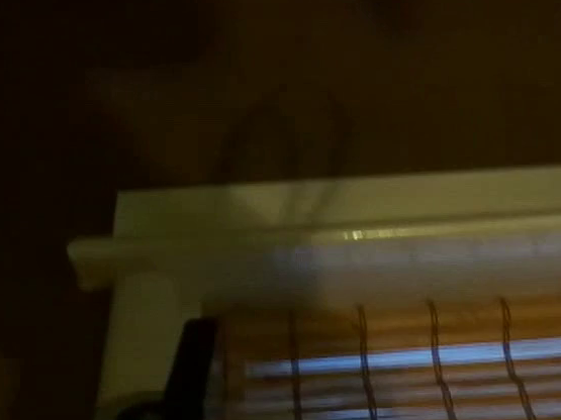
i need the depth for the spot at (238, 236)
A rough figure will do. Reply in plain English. It's 0.49 m away.
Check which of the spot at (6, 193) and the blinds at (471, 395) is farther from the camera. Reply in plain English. The spot at (6, 193) is further away.
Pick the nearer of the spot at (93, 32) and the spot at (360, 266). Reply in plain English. The spot at (360, 266) is the nearer one.
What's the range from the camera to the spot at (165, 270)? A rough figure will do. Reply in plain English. It's roughly 0.49 m from the lens.
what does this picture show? a dim, blurry view of the top left part of a window with a pale frame and brown slatted blinds.
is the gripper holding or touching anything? it doesn't look like it's holding anything, though the photo is too dark to be sure.
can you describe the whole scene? it's a dark, blurry shot of a window with a pale frame and a ledge-like strip of trim across the top. brown slatted blinds with dark vertical cords hang inside the frame, with bluish light showing between some slats. the wall around it is dark brown, and a black shape sticks up near the bottom left.
